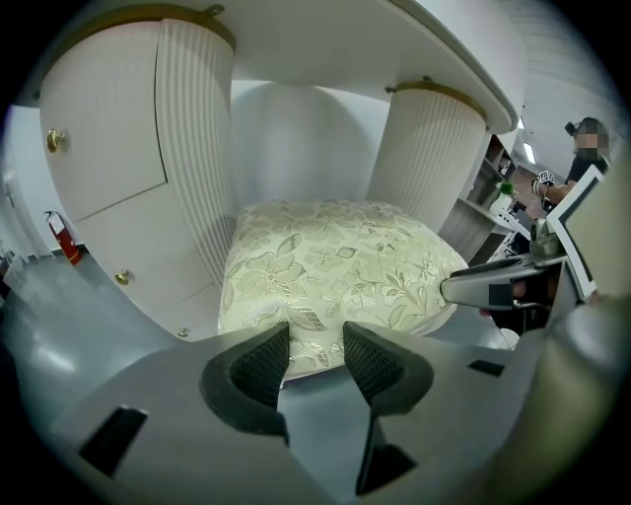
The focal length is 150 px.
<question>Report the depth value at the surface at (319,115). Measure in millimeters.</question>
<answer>466</answer>
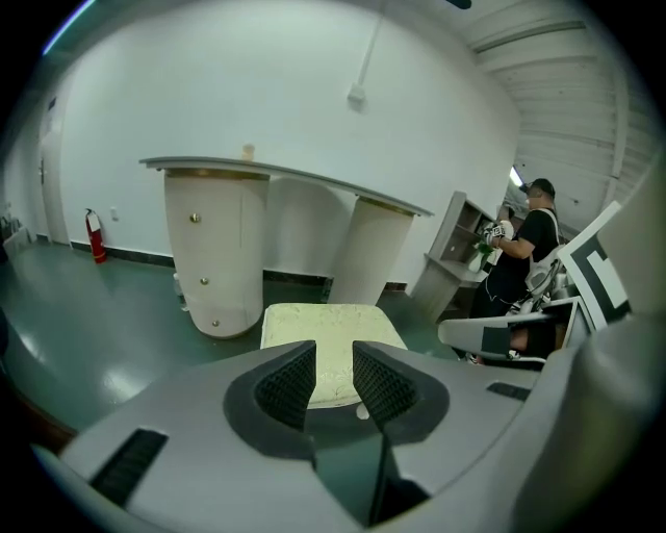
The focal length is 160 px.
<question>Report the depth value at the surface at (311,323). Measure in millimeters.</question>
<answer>357</answer>
